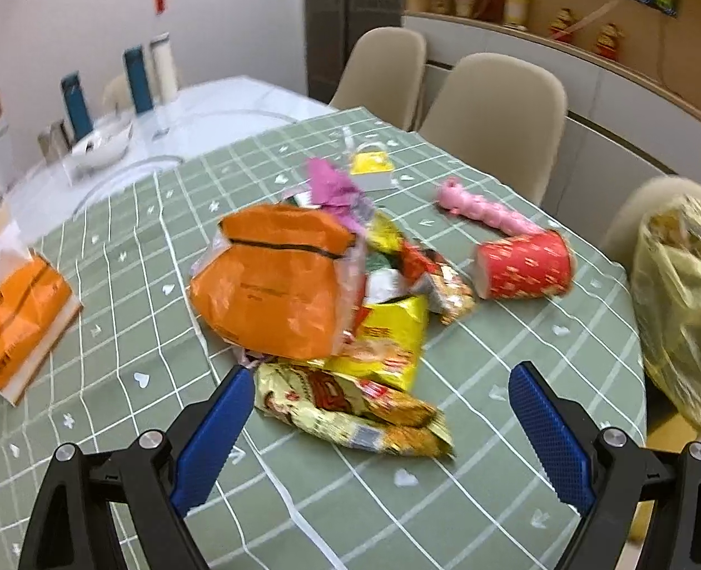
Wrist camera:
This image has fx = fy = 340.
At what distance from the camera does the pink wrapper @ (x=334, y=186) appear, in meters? 0.272 m.
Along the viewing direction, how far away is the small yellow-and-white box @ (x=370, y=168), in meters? 0.418 m.
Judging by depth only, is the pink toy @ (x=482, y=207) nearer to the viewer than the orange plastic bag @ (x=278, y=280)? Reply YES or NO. NO.
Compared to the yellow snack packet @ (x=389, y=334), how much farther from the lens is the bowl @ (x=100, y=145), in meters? 0.254 m.
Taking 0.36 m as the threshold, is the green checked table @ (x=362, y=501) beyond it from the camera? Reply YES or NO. NO.
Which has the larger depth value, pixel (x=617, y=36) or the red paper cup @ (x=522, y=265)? Pixel (x=617, y=36).
